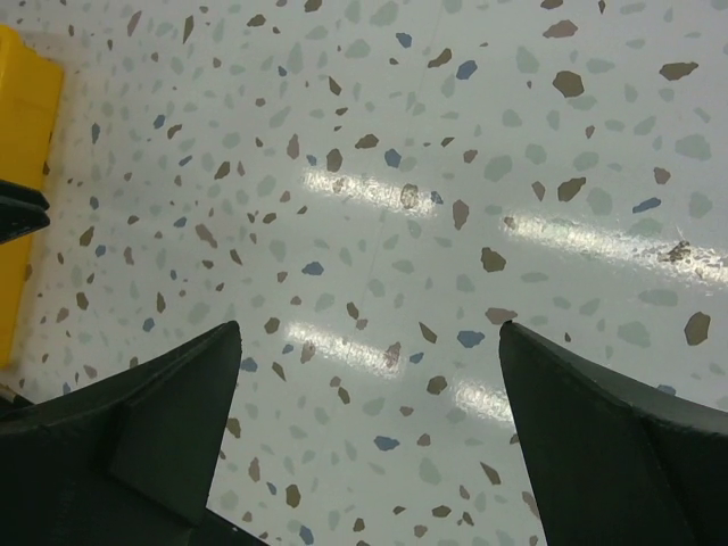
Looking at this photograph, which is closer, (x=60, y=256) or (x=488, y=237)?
(x=488, y=237)

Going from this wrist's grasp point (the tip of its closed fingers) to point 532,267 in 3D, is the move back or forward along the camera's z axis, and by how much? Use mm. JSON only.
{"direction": "forward", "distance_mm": 152}

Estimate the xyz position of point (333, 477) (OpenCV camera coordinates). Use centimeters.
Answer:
(-3.1, 15.5, 35.2)

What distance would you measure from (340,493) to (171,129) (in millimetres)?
360

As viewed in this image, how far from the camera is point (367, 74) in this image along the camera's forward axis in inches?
13.72

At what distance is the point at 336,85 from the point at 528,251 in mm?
200

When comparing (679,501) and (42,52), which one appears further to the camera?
(42,52)

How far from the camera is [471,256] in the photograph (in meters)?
0.32

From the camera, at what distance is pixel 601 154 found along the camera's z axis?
287 millimetres

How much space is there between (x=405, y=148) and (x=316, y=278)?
0.401 ft

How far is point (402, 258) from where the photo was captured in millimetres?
335

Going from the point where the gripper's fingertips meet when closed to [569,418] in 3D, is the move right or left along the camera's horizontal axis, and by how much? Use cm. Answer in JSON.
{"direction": "right", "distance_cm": 4.5}

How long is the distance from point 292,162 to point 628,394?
13.01 inches

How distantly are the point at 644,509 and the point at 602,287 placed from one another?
0.24m

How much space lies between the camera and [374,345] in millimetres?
341

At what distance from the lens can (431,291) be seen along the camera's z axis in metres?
0.33

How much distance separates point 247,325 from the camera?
385 millimetres

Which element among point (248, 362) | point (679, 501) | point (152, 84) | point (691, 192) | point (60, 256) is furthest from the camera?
point (60, 256)

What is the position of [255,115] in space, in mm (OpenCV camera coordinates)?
(-102, -143, 387)

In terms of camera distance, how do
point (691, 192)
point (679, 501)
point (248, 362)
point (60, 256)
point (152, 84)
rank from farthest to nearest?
point (60, 256)
point (152, 84)
point (248, 362)
point (691, 192)
point (679, 501)

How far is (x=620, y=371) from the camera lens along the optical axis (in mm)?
280

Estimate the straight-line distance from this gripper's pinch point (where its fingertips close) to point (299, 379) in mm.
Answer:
232

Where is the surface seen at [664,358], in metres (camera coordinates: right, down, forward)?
(0.179, 0.048, 0.272)

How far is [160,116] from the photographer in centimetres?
42.7

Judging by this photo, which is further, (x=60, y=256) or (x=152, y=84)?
(x=60, y=256)

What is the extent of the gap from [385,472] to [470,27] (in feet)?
1.09

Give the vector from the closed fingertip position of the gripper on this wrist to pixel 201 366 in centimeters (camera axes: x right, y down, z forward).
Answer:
(-4.3, 0.4, -3.4)
